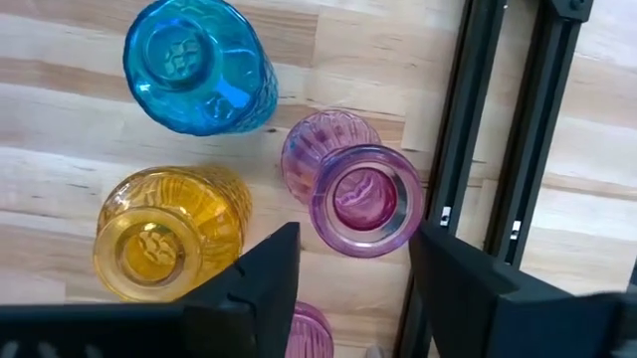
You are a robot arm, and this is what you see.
**to reach the pink vase at (x=350, y=177) the gripper should move how much each direction in its frame
A: left: 2 millimetres, down: 21 millimetres, back: 2 millimetres
B: left: 2 millimetres, up: 21 millimetres, back: 2 millimetres**
B: left: 2 millimetres, up: 21 millimetres, back: 2 millimetres

**From the fingertips, how far forward (along the gripper axis) is the yellow vase at (x=175, y=210)?
A: 37 millimetres
B: 81 millimetres
C: 55 millimetres**
A: 37 millimetres

**What left-right shift would put the TCP in line with the yellow vase at (x=175, y=210)?
A: left: 79 millimetres
B: right: 79 millimetres**
A: left: 79 millimetres

